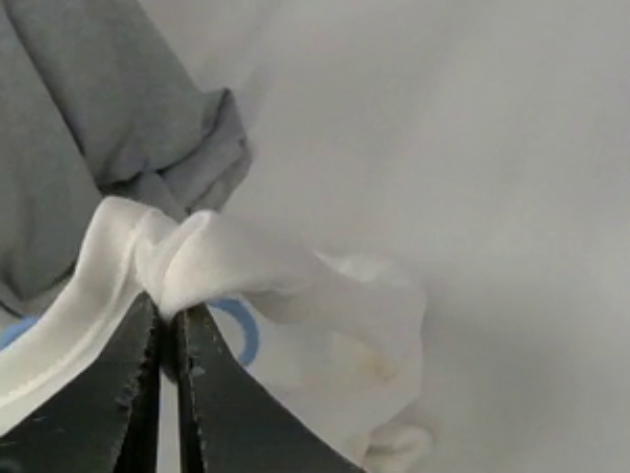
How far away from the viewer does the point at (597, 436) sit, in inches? About 17.7 in
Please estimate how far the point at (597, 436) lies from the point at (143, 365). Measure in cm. About 38.9 cm
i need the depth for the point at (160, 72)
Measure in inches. About 22.0 in
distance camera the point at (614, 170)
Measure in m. About 0.514 m
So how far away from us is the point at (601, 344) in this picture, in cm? About 46.9 cm
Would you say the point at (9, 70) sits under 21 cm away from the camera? No
